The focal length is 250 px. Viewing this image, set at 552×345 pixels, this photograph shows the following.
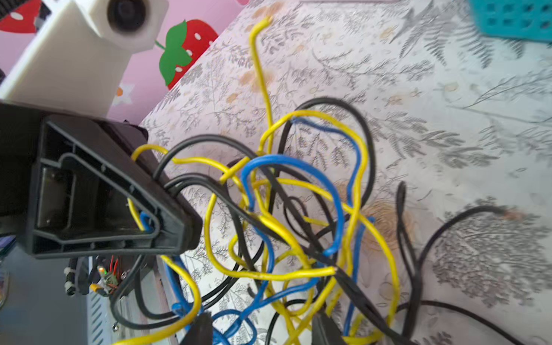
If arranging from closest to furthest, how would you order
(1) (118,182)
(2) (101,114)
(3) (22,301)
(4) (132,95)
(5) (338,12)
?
(1) (118,182)
(2) (101,114)
(5) (338,12)
(3) (22,301)
(4) (132,95)

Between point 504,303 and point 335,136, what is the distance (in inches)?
6.52

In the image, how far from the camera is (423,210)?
18.5cm

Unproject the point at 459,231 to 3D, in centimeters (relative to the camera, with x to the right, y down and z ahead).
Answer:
(11.8, 3.6, 16.9)

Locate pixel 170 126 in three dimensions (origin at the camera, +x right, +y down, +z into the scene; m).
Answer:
(-0.193, -0.079, 0.450)

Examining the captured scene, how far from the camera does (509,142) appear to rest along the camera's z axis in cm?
18.2

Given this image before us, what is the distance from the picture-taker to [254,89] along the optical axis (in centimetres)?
37.1

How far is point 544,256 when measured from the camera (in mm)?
145

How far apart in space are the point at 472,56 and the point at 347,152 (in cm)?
12.6

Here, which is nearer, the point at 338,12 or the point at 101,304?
the point at 101,304

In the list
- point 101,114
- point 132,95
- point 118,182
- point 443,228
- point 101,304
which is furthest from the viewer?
point 132,95

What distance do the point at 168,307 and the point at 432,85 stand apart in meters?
0.321

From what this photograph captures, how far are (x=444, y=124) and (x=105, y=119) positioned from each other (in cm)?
23.9

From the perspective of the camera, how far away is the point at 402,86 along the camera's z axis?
0.247 metres

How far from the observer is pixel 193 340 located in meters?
0.074

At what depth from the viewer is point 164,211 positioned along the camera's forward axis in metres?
0.106

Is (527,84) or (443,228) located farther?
(527,84)

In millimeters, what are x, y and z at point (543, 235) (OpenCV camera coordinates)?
(150, 34, 149)

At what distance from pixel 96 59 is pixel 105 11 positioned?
0.095ft

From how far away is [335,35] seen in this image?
13.27 inches

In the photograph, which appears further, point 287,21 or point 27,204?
point 287,21

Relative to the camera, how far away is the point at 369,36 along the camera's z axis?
0.996 ft

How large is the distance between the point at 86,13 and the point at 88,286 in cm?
35.4
